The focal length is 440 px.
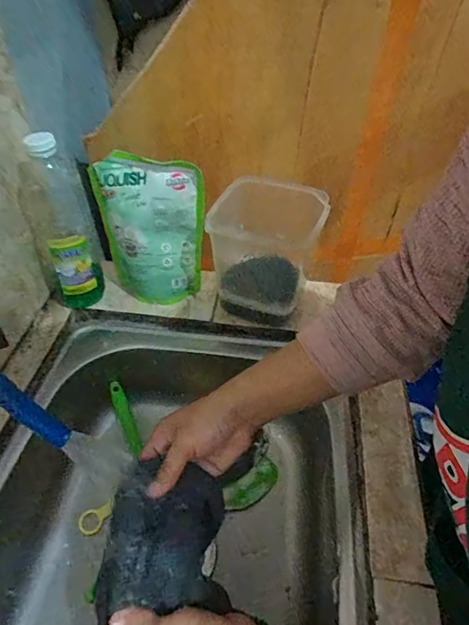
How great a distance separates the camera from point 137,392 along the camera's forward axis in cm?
62.8

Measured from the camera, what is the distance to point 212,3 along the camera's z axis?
1.731ft

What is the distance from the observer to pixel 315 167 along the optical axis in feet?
2.495

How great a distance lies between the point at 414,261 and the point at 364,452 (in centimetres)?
21.6

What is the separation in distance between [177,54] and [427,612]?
0.660 metres

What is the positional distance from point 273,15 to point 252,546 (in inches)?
27.20

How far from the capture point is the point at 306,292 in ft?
2.098

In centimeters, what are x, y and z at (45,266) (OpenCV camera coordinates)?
(-25.8, -6.3, 59.4)

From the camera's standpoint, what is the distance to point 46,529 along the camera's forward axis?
0.532m

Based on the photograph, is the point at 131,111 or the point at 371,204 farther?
the point at 371,204

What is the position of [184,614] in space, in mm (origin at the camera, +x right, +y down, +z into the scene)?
(-39, 237, 342)

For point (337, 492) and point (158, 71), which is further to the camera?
point (158, 71)

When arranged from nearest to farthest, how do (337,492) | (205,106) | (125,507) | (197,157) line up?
(125,507)
(337,492)
(205,106)
(197,157)

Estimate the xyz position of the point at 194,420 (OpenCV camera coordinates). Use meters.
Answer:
(-0.036, 0.099, 0.399)

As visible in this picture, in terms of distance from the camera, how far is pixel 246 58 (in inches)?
24.17

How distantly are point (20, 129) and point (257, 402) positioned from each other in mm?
419

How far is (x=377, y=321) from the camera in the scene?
0.376 meters

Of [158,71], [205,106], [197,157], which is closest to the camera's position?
[158,71]

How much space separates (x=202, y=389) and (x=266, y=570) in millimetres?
241

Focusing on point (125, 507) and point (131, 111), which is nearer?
point (125, 507)

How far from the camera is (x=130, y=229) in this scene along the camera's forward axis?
1.813ft

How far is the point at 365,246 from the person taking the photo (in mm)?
934

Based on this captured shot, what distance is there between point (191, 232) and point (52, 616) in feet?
1.558
